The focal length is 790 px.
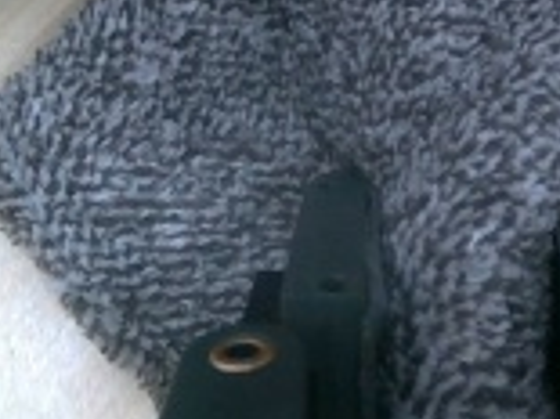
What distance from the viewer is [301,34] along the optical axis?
0.311 feet

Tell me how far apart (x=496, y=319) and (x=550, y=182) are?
1.6cm

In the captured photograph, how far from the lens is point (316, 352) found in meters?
0.07

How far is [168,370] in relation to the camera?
0.09 meters

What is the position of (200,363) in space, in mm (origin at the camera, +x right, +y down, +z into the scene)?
(-7, 13, 69)

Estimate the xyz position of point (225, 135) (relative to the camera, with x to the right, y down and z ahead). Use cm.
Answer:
(-0.6, -0.9, 9.4)

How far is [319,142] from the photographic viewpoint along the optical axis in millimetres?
94

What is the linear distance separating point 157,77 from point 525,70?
0.140ft

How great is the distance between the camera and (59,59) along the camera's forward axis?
0.10m

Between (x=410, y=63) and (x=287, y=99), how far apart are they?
0.02 m

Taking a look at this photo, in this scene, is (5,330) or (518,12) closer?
(518,12)

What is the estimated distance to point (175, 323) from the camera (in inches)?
3.54

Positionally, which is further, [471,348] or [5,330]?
[5,330]

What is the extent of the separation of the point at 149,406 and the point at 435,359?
52 millimetres

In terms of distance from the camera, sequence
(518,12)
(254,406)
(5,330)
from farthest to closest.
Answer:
(5,330) → (518,12) → (254,406)

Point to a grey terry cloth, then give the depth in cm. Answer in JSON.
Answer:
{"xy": [402, 52], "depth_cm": 8.9}

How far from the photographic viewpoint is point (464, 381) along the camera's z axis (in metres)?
0.07

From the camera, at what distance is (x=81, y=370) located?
0.388 ft
